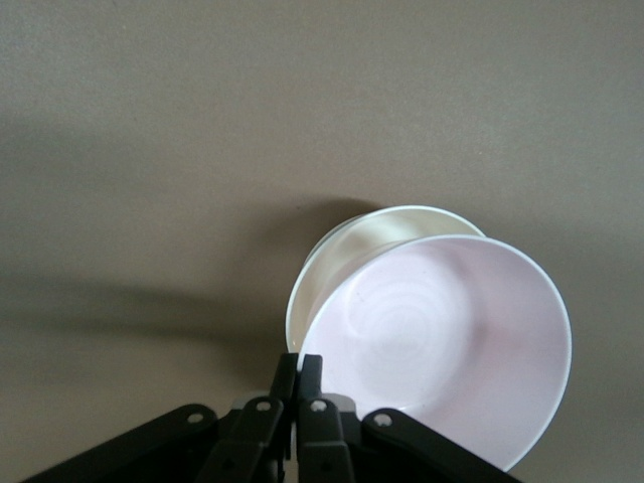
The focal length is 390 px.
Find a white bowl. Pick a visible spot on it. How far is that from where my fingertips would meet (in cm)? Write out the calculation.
Where the fingertips would meet: pixel (300, 393), depth ≈ 16.4 cm
White bowl: pixel (363, 236), depth ≈ 20.7 cm
Ahead = object depth - fingertip depth = 20.7 - 16.4 = 4.3 cm
Right of the fingertips ≈ 3.1 cm
Down from the fingertips ≈ -6.7 cm
Distance = √(ahead² + right² + down²) = √(4.3² + 3.1² + (-6.7)²) = 8.5 cm
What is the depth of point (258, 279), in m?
0.222
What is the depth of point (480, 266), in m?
0.184
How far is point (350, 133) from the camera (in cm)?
21.1
